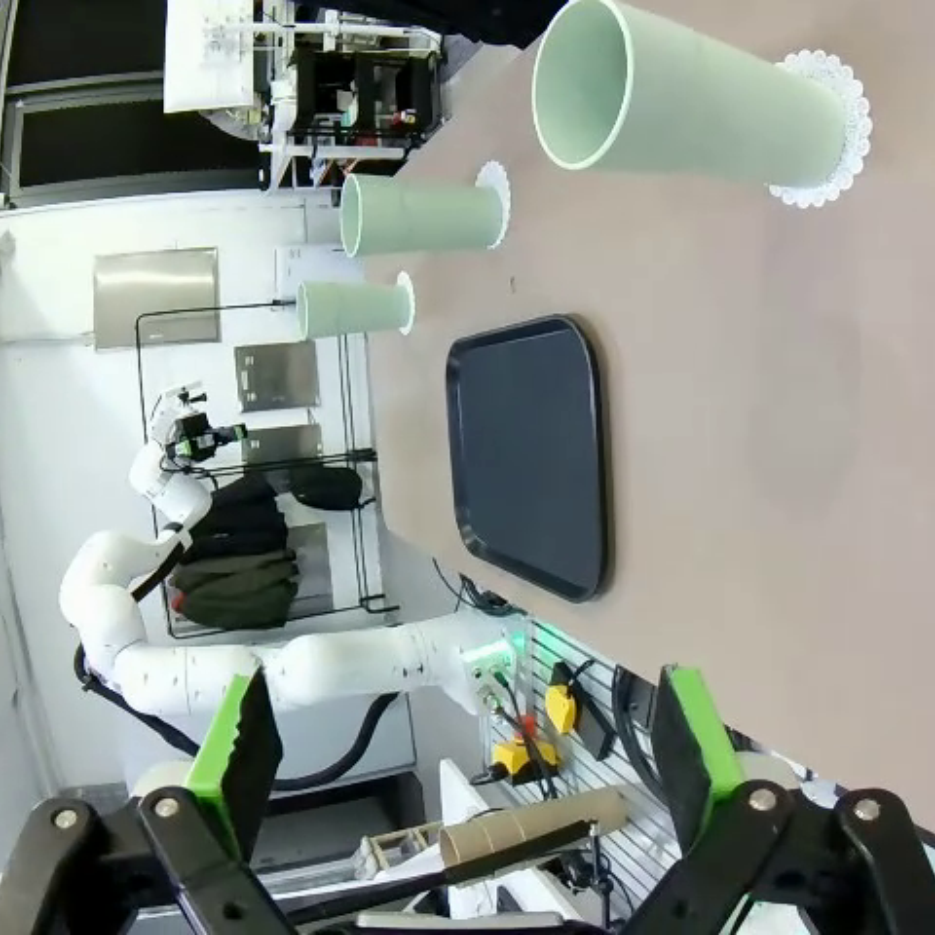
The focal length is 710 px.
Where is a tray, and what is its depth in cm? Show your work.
Position in the image: (524, 380)
Endpoints: (518, 325), (538, 585)
Size in pixels = √((538 − 518)² + (585 − 325)²) = 261 px
Real size ≈ 26.5 cm
Depth = focal length × real size / size in pixels = 710 × 26.5 / 261 = 72.1 cm
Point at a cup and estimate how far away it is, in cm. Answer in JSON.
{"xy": [635, 92], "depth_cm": 25.3}
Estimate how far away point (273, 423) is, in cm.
443.7
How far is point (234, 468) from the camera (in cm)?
437.7
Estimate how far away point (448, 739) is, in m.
3.847
